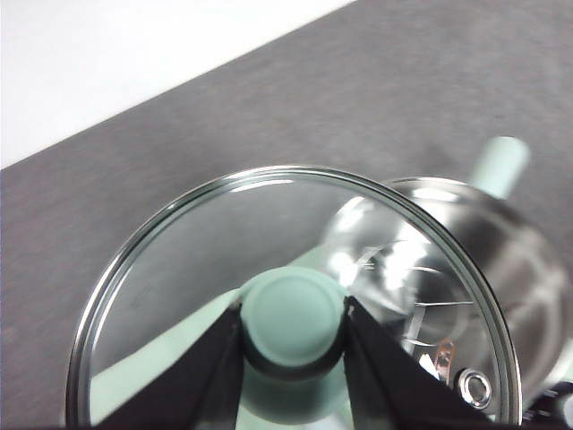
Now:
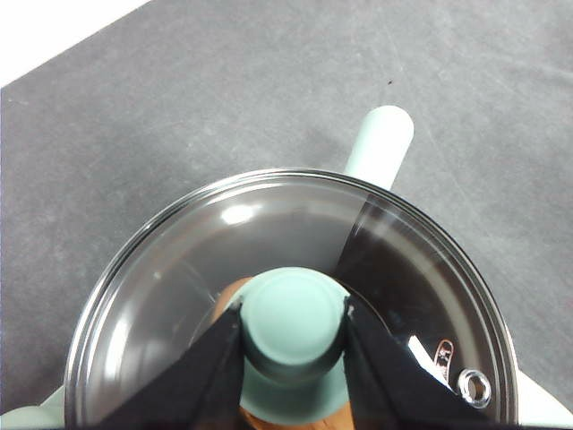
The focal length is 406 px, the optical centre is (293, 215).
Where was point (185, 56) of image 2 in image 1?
[333, 73]
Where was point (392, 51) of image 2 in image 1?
[505, 91]
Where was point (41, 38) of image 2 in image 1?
[228, 44]
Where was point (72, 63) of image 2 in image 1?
[246, 66]
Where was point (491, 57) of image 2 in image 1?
out of view
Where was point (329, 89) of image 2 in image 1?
[447, 114]
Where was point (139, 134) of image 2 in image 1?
[294, 129]
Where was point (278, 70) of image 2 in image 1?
[407, 94]
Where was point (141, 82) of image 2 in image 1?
[297, 89]
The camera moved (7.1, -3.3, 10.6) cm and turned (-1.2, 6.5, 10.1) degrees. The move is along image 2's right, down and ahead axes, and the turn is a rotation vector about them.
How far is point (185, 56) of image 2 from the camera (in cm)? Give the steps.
Match in image 1: (333, 73)
Lens distortion: small
Without the rotation = (333, 73) rotated by (1.2, -6.5, -10.1) degrees = (261, 63)
Parallax in x = 261 - 185 = 76 px
Pixels from centre = 261 - 293 = -32 px
Depth = (focal length * move right - pixels from centre * move ahead) / parallax = (406 * 7.1 - (-32) * 10.6) / 76 = (2882.6 - (-339.2)) / 76 = 3221.8 / 76 = 42.4 cm
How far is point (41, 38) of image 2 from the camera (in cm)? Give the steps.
Match in image 1: (228, 44)
Lens distortion: small
Without the rotation = (228, 44) rotated by (1.2, -6.5, -10.1) degrees = (148, 47)
Parallax in x = 148 - 41 = 107 px
Pixels from centre = 148 - 293 = -145 px
Depth = (focal length * move right - pixels from centre * move ahead) / parallax = (406 * 7.1 - (-145) * 10.6) / 107 = (2882.6 - (-1537)) / 107 = 4419.6 / 107 = 41.3 cm
